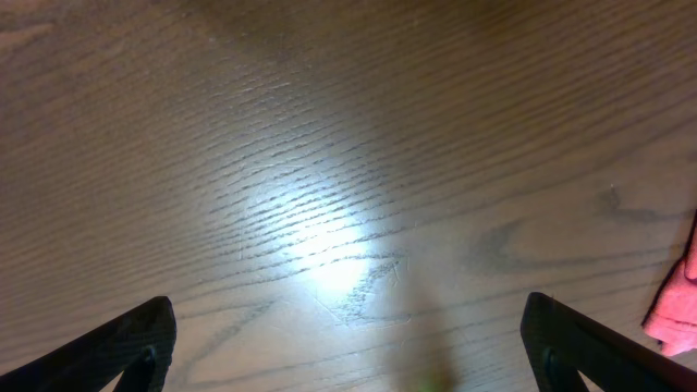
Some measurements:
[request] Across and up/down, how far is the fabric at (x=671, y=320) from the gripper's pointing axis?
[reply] right by 22.3 cm, then down by 10.7 cm
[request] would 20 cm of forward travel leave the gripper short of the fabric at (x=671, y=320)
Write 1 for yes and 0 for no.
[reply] 0
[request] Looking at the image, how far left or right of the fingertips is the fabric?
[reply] right by 22.3 cm
